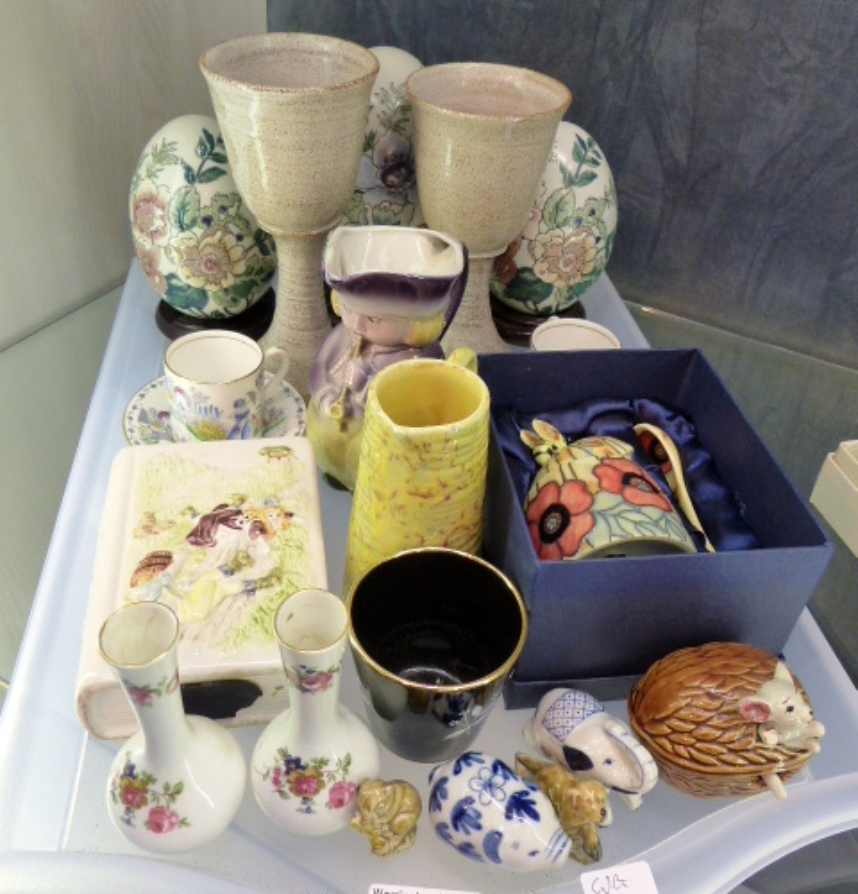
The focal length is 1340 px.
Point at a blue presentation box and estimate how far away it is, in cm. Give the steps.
Location: (647, 590)
Edges: (587, 354), (683, 644)
Apparent size = √((683 − 587)² + (644 − 354)²) = 305 px
Physical size ≈ 11.6 cm
Distance = focal length × physical size / apparent size = 1340 × 11.6 / 305 = 51.0 cm
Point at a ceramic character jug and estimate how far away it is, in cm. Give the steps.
Location: (378, 326)
Edges: (319, 465), (419, 229)
Apparent size = √((419 − 319)² + (465 − 229)²) = 256 px
Physical size ≈ 10.6 cm
Distance = focal length × physical size / apparent size = 1340 × 10.6 / 256 = 55.5 cm
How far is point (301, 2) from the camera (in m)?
0.77
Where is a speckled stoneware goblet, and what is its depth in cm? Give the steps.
Location: (294, 161)
Edges: (283, 33), (304, 394)
Apparent size = √((304 − 283)² + (394 − 33)²) = 362 px
Physical size ≈ 15.8 cm
Distance = focal length × physical size / apparent size = 1340 × 15.8 / 362 = 58.5 cm
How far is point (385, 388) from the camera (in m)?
0.50
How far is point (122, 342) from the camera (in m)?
0.70
